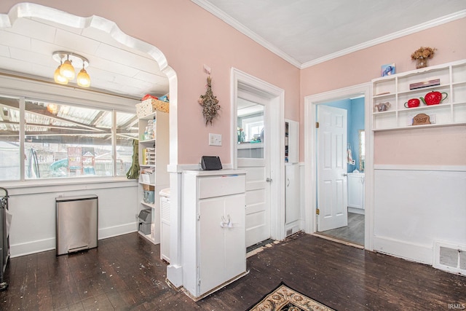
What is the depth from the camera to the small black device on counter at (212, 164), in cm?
197.4
